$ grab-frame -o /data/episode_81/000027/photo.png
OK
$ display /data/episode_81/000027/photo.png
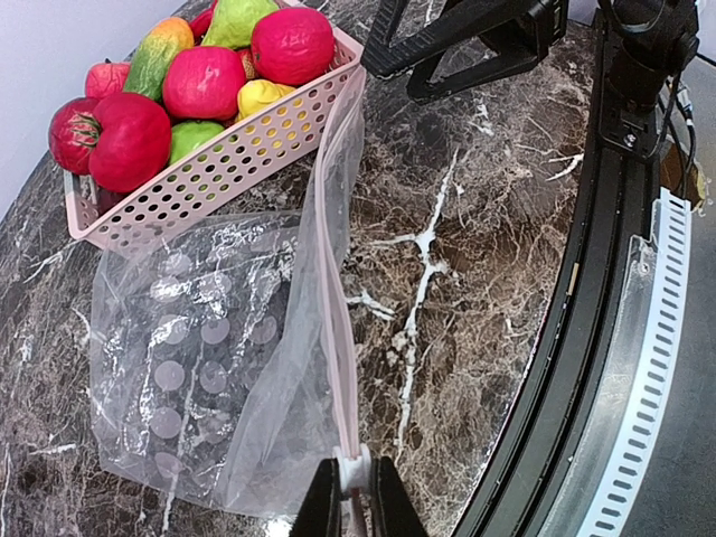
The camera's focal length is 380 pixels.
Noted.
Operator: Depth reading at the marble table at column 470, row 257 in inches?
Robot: 11.5 in
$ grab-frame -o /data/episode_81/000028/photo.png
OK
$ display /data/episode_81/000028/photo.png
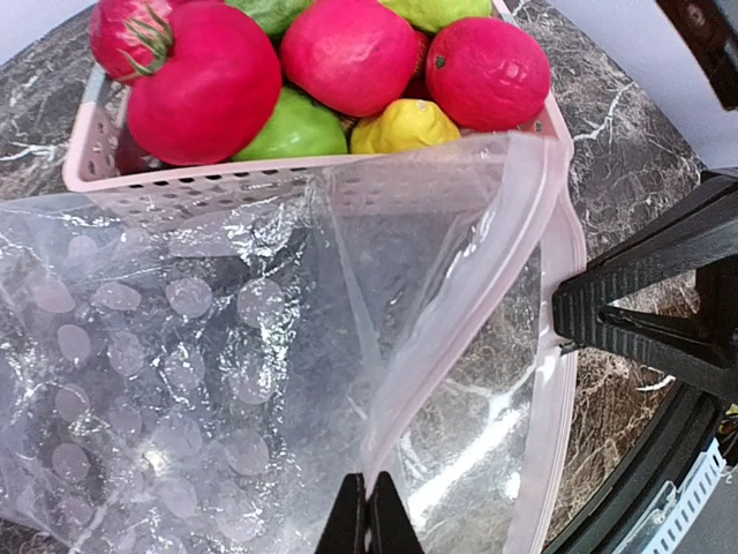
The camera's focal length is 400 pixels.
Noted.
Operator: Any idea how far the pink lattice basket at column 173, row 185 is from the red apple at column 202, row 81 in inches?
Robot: 2.6 in
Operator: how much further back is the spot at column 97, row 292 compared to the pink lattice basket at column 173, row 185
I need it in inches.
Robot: 1.3 in
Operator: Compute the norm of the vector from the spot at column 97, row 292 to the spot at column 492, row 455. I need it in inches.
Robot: 10.9 in
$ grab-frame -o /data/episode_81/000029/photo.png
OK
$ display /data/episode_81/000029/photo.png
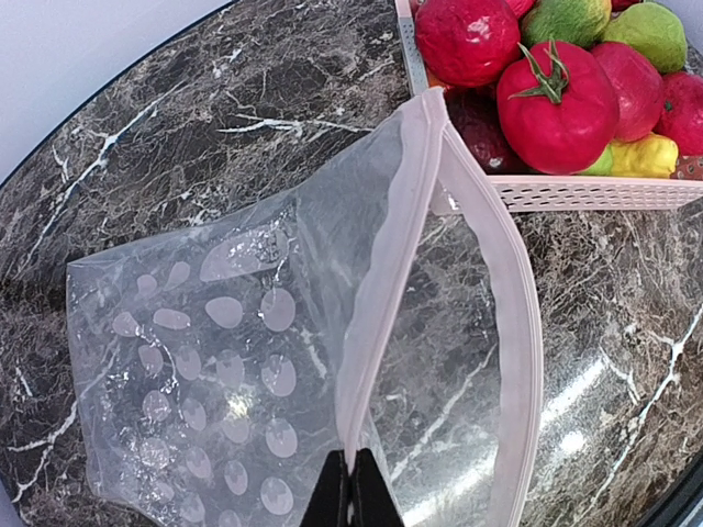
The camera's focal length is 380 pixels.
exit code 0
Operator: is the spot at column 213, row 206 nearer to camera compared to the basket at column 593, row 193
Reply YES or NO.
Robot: NO
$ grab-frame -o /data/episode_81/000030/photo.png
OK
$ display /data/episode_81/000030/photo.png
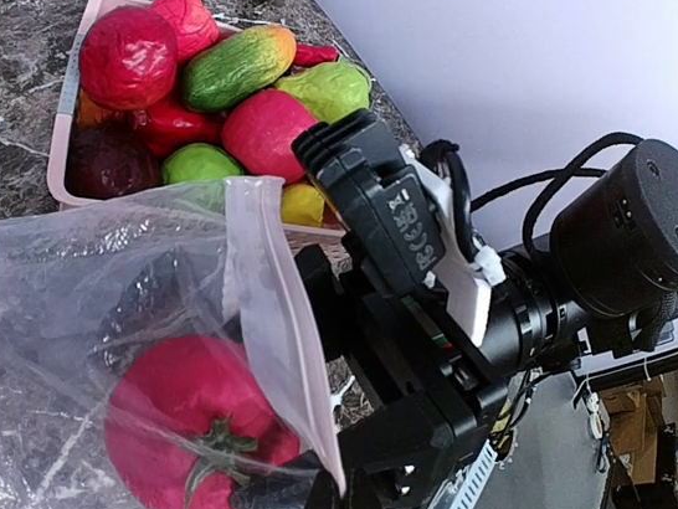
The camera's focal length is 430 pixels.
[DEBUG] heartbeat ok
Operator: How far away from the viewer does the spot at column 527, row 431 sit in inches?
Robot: 22.3 in
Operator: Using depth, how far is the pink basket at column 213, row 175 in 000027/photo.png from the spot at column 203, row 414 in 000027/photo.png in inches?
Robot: 7.7 in
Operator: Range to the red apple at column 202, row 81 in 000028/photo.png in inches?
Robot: 5.4 in
